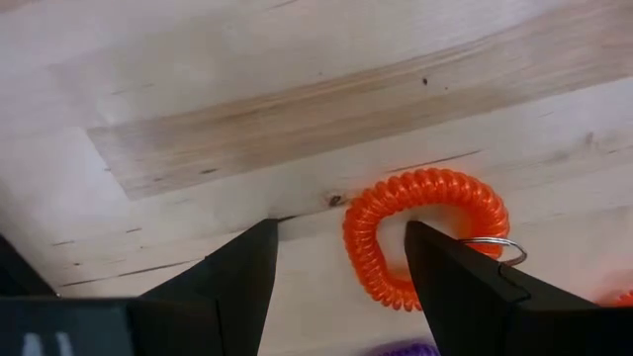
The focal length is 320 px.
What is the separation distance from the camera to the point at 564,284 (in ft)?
0.368

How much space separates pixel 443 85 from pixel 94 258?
123 mm

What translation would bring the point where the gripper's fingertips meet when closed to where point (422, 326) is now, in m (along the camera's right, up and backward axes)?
(0.030, -0.037, -0.013)

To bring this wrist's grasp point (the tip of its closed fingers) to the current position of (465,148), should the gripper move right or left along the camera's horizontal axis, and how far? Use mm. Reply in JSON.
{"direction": "right", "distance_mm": 31}

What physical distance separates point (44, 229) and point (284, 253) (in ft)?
0.257

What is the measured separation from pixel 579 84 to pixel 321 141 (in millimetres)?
68

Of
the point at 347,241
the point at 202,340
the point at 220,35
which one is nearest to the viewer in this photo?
the point at 202,340

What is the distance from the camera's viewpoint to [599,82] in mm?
81

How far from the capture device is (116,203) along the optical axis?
3.85 inches

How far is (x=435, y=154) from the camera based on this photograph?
0.090 meters

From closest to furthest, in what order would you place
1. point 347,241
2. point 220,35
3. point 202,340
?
1. point 202,340
2. point 220,35
3. point 347,241

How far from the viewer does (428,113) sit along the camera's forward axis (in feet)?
0.278

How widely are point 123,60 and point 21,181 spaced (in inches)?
2.08

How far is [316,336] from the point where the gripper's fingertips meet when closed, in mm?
46

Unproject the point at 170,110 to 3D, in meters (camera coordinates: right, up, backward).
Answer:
(-0.040, 0.019, -0.085)

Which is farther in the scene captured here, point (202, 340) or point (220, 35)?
point (220, 35)

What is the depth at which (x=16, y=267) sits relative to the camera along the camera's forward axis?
109mm

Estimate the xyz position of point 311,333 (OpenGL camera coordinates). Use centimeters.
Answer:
(-0.3, -6.0, -12.5)

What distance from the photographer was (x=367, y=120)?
0.086 m

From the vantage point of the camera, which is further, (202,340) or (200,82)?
(200,82)

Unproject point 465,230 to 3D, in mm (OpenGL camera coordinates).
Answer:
(47, -16, -103)

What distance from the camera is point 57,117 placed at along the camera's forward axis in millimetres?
86

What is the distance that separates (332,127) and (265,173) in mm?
24

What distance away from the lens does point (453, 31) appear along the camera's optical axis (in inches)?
2.98

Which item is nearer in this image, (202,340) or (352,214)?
(202,340)

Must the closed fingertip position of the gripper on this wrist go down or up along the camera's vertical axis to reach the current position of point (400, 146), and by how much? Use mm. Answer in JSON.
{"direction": "up", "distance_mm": 29}
